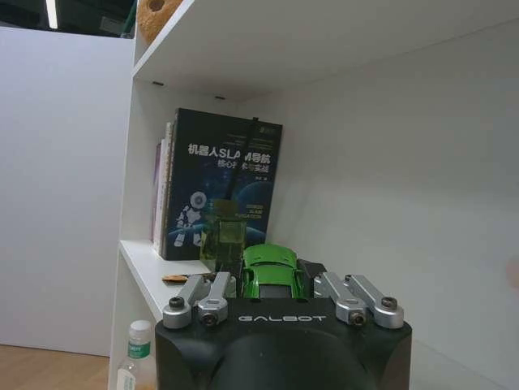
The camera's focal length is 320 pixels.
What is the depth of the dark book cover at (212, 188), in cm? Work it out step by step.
Real size ≈ 19.4 cm
Opposite edges: (171, 183), (271, 197)
Apparent size = √((271 - 171)² + (197 - 183)²) = 101 px
Distance from the camera = focal length · real size / apparent size = 320 · 19.4 / 101 = 61.5 cm
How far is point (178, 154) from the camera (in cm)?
55.6
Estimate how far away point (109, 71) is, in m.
0.981
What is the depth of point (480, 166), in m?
0.286
